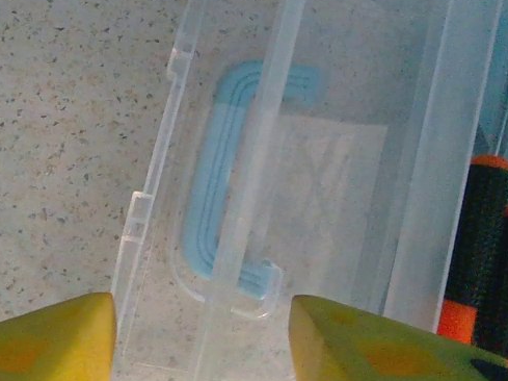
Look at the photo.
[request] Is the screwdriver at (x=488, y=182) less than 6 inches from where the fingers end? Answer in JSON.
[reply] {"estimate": true}
